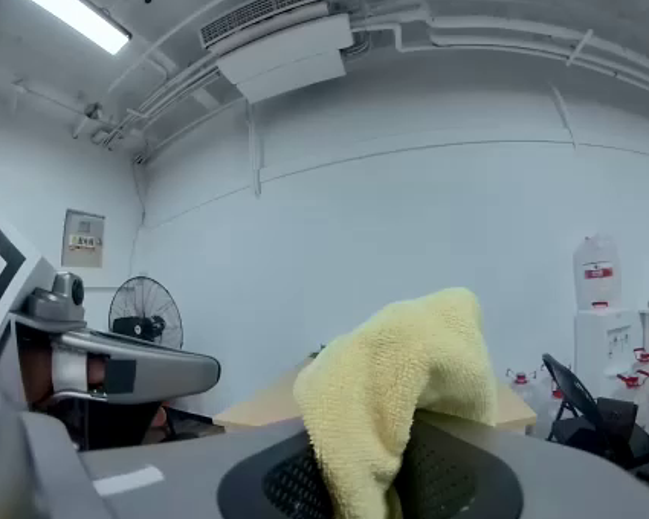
Question: Please report the distance between the lens and pixel (526, 212). I need it in meters. Answer in a sentence.
Answer: Its depth is about 1.186 metres.

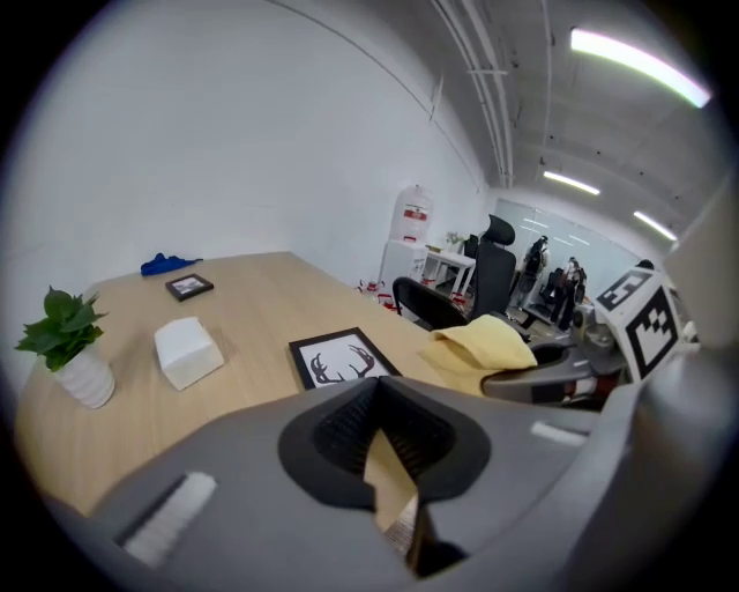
Question: Please report the distance between the lens and pixel (226, 180). I need it in meters. Answer in a sentence.
Answer: Its depth is about 0.534 metres.

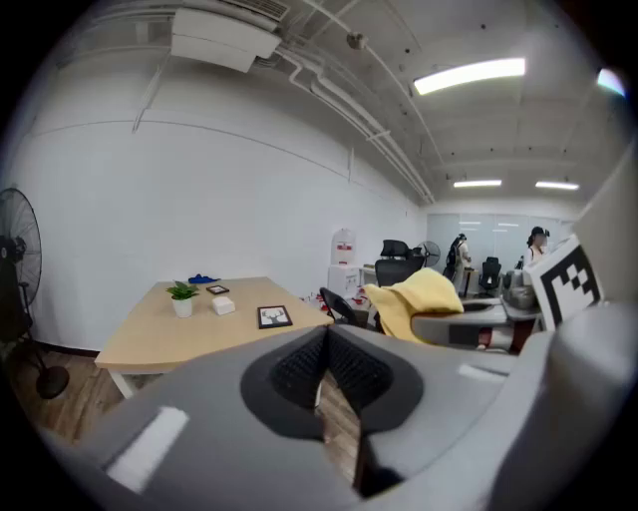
Question: Please report the distance between the lens and pixel (442, 143). I need it in meters. Answer in a sentence.
Answer: Its depth is about 2.401 metres.

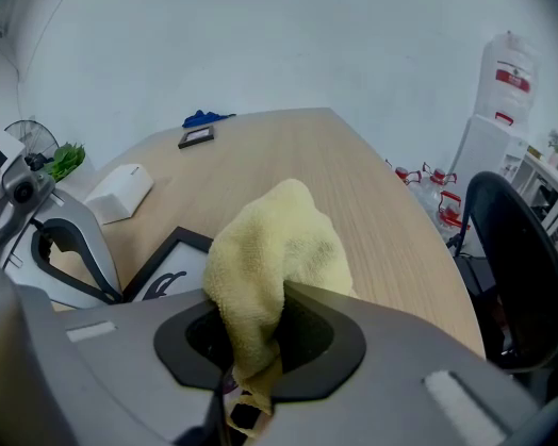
Question: Please report the distance between the lens and pixel (298, 295). I need it in meters. Answer in a sentence.
Answer: Its depth is about 0.080 metres.

